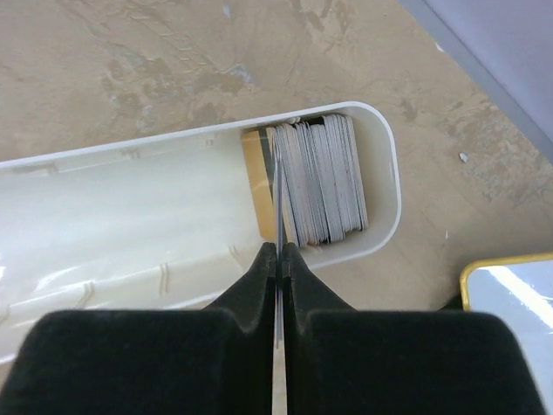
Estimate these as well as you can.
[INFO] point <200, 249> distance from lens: 27.7 centimetres
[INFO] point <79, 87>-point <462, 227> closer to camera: point <79, 87>
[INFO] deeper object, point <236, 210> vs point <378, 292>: point <378, 292>
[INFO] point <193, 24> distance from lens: 25.7 centimetres
